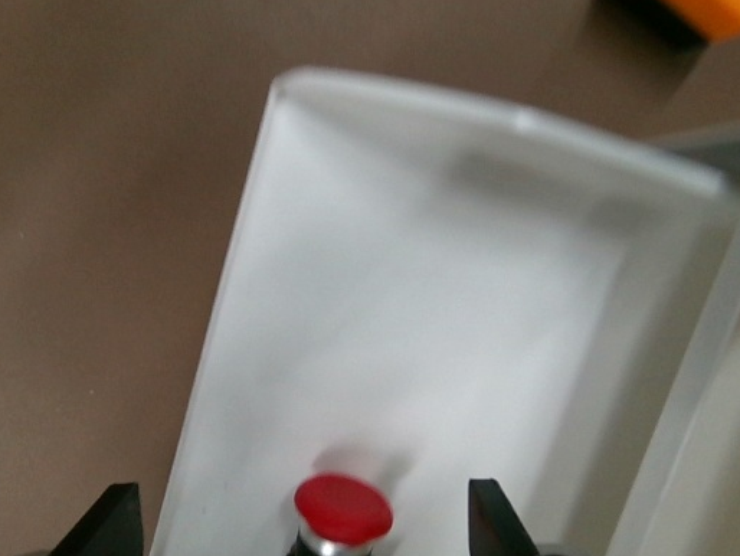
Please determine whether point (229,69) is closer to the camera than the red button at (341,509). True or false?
false

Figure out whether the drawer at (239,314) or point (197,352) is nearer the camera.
the drawer at (239,314)

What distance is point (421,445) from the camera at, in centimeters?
24.2 centimeters

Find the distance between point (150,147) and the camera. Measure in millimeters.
340 millimeters

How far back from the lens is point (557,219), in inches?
9.0 inches

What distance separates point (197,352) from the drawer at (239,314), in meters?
0.166 meters

